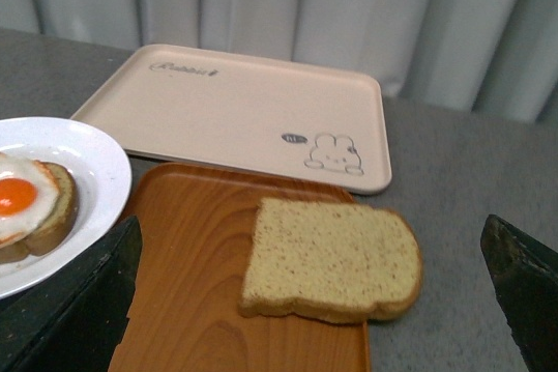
If the hand sits mid-frame, which side of it, left or right, has more room to spare because of the plate at column 98, row 164?
right
Say the plate at column 98, row 164 is blown leftward. Does it drift toward the middle or the edge of the image?
the edge
